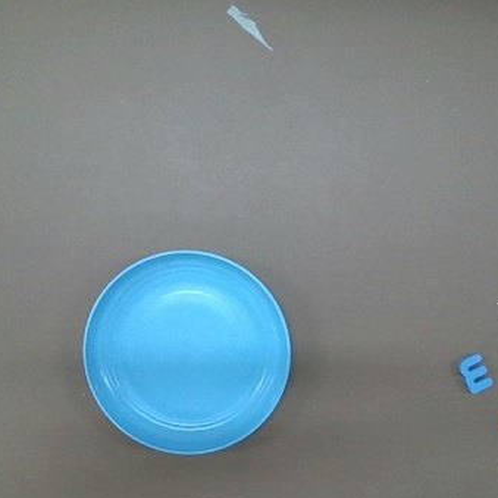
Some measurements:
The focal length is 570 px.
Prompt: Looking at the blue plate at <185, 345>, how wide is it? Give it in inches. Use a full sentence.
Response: The true width of the blue plate at <185, 345> is 7.8 in.

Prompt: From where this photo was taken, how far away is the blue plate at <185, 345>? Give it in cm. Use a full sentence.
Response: From the lens, the blue plate at <185, 345> is about 56.3 cm away.

